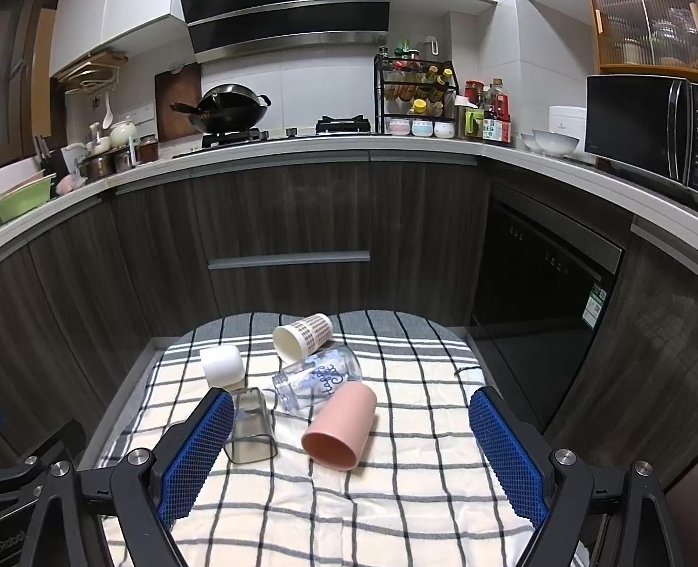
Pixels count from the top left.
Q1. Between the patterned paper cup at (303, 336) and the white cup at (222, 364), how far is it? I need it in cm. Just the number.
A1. 14.1

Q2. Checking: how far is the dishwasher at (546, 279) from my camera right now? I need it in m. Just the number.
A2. 0.674

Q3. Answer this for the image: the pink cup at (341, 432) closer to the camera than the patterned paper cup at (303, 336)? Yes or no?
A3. Yes

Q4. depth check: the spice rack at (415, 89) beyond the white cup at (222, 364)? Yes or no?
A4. Yes

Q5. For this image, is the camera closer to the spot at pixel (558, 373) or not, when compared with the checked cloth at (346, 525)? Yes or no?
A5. No

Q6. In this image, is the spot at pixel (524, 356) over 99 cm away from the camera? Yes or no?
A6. No

